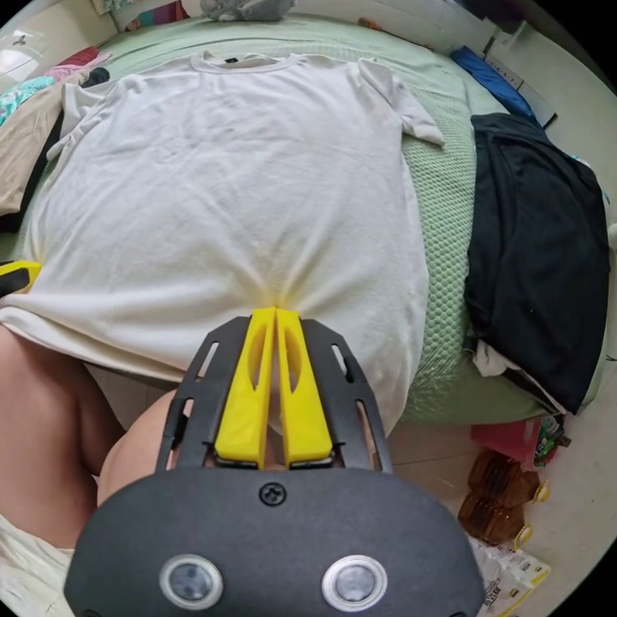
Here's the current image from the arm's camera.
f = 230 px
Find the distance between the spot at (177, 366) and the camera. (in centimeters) 14.3 centimeters
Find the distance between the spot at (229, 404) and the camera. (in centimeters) 6.7 centimeters
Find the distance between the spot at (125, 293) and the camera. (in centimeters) 14.3 centimeters
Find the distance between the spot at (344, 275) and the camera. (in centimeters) 16.4 centimeters
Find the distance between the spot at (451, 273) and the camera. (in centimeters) 17.7 centimeters
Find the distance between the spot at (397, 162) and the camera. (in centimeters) 19.9 centimeters
